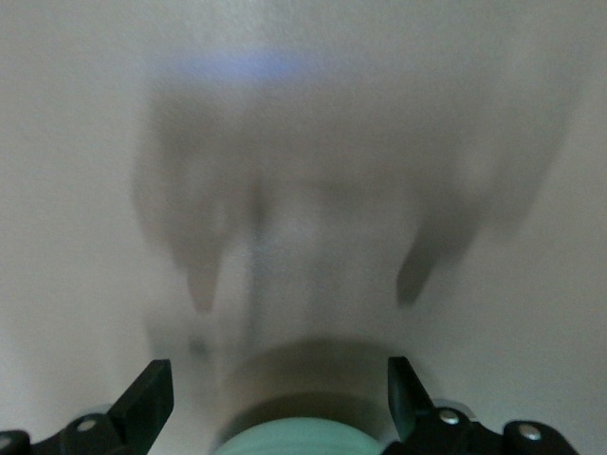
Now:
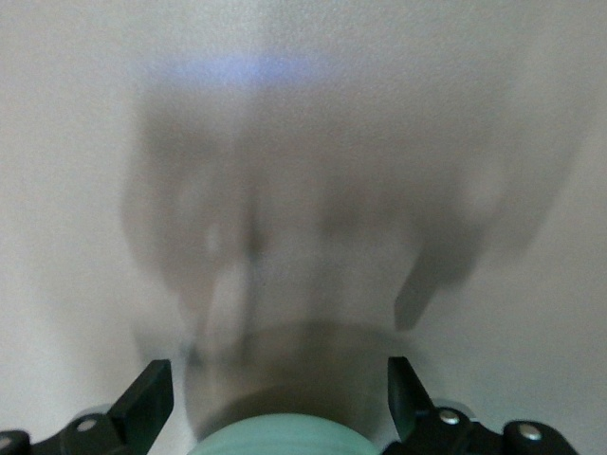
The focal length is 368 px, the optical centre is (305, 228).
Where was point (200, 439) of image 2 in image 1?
[216, 447]
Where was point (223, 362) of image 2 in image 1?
[234, 371]
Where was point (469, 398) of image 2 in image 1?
[468, 399]
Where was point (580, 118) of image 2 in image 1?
[563, 137]
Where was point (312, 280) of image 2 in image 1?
[317, 291]
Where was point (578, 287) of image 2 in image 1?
[567, 291]
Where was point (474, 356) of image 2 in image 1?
[472, 359]
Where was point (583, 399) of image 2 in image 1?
[577, 396]
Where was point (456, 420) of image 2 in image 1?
on the gripper
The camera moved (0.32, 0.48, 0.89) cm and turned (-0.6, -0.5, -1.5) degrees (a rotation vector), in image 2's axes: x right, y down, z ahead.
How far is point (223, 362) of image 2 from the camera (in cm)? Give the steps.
Match in image 1: (234, 371)
Lens distortion: small
Without the rotation = (234, 371) rotated by (0.6, 0.5, 1.5) degrees = (234, 364)
Parallax in x = 234 - 223 = 11 px
Pixels from centre = 234 - 305 = -71 px
Depth = (focal length · move right - pixels from centre · move ahead) / parallax = (368 · 0.32 - (-71) · 0.89) / 11 = (117.76 - (-63.19)) / 11 = 180.95 / 11 = 16.4 cm
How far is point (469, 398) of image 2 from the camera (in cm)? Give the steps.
Match in image 1: (468, 399)
Lens distortion: small
Without the rotation = (468, 399) rotated by (0.6, 0.5, 1.5) degrees = (467, 399)
Parallax in x = 467 - 469 = -2 px, too small to triangulate
Depth ≈ 17.7 cm
